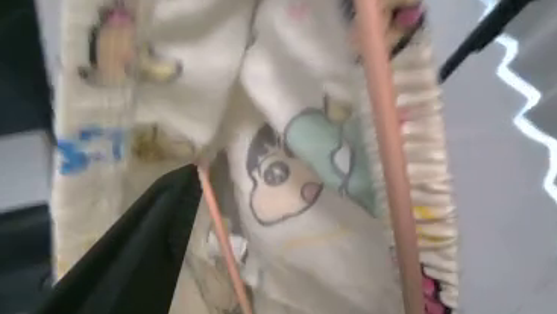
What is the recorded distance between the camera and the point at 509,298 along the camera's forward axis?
3.819 feet

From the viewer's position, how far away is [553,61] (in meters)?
1.353

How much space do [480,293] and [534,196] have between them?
369 millimetres

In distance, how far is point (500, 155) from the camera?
1.353 m

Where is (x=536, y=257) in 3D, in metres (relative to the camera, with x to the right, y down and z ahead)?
(0.695, 0.269, 1.238)

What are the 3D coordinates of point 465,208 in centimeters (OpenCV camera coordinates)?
(49.1, 13.4, 124.3)

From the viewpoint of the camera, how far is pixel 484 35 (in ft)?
2.631

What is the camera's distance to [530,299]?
1.177 metres

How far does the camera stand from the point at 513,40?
1.496m

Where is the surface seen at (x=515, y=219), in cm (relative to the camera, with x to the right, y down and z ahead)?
(64.8, 16.9, 127.2)

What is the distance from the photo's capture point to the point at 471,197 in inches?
49.76

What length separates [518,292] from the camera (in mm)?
1179

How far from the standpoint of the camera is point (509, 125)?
55.47 inches
